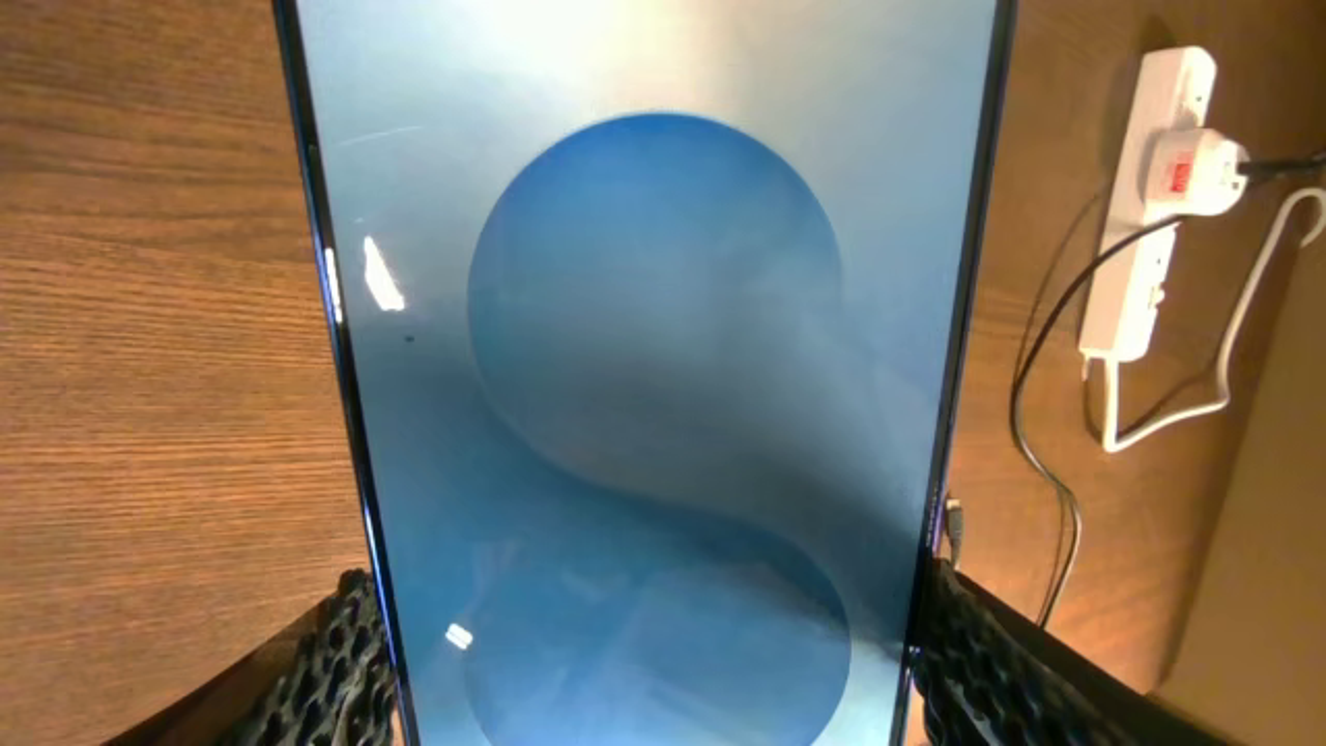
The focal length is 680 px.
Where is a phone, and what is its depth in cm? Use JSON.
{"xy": [647, 189], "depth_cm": 7.5}
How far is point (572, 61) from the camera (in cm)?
7.0
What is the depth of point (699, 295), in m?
0.079
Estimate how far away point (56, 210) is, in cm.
16.7
